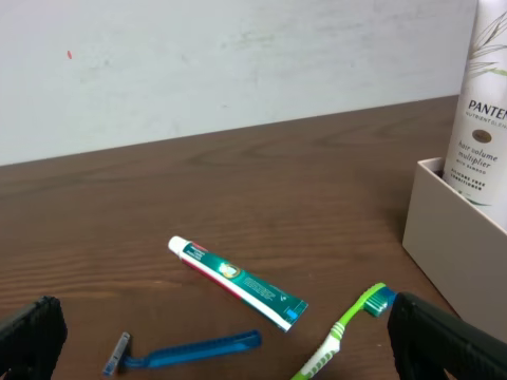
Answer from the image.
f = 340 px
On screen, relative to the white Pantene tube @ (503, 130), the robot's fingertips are lower.
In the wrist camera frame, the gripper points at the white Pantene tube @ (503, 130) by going up.
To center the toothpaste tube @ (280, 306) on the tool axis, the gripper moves 5.1 centimeters right and 13.2 centimeters down.
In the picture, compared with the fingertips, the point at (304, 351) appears lower.
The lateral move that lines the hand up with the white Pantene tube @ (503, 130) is 17.6 centimeters right.
